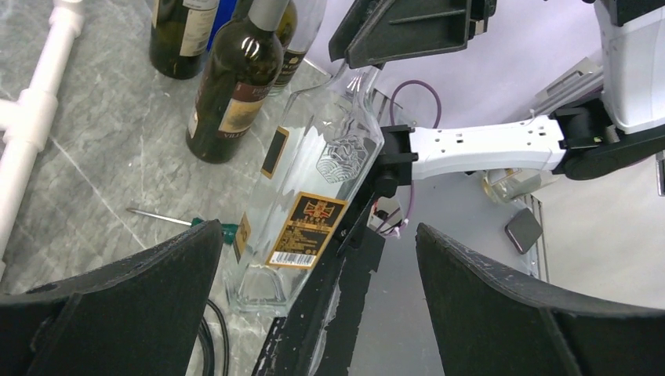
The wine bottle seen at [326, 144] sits 99 millimeters from the gripper's fingertips.
